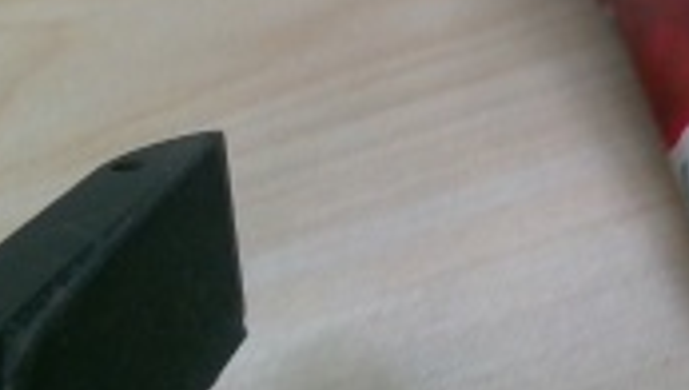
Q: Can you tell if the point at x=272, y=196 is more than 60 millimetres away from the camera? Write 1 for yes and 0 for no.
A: 1
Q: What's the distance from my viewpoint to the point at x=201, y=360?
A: The point at x=201, y=360 is at a depth of 87 millimetres.
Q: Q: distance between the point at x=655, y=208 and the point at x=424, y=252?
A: The direct distance between the point at x=655, y=208 and the point at x=424, y=252 works out to 37 millimetres.
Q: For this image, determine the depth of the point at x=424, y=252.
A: The depth of the point at x=424, y=252 is 133 millimetres.
